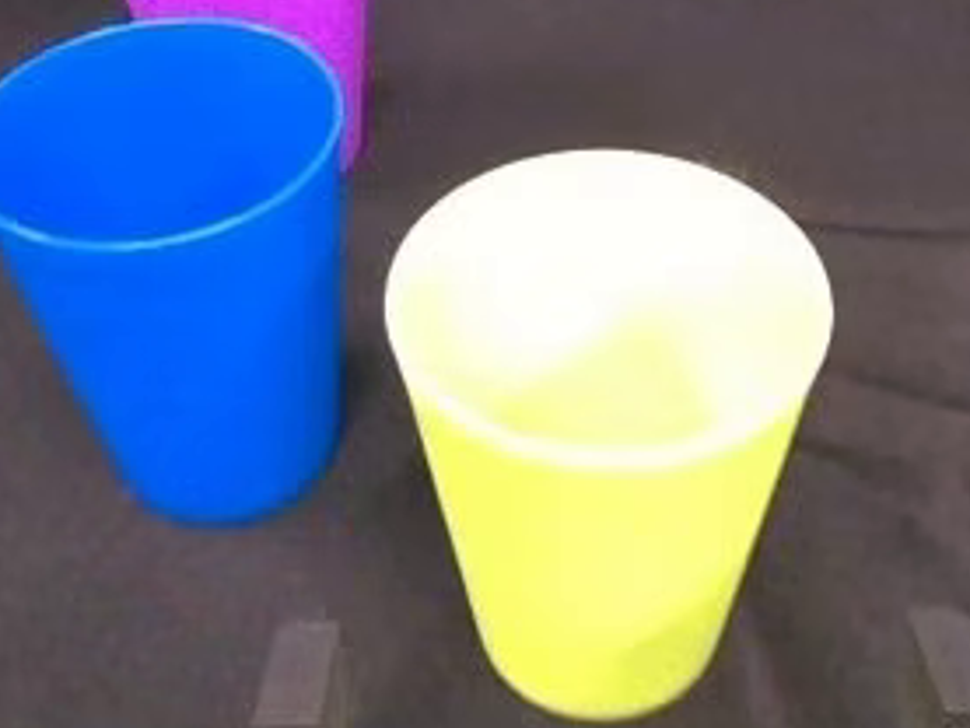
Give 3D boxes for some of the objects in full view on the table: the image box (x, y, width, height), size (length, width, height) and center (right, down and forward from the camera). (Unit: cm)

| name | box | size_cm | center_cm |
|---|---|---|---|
| yellow cup | [385, 150, 448, 571] | [6.0, 6.0, 8.5] | [1.9, 1.9, 22.5] |

